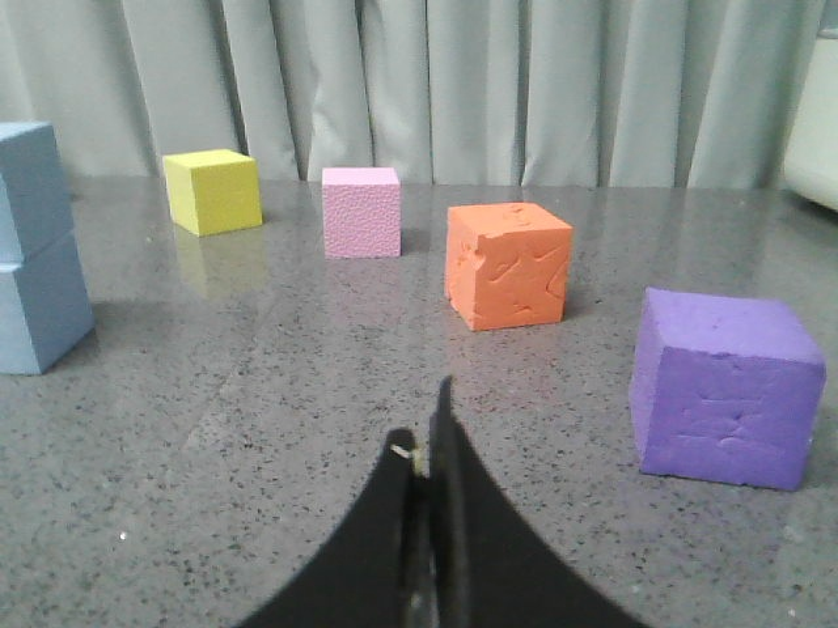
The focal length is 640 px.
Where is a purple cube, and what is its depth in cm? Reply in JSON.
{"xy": [728, 378], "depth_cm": 24.3}
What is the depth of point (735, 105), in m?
0.70
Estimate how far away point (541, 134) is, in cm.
72.8
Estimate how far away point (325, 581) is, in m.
0.07
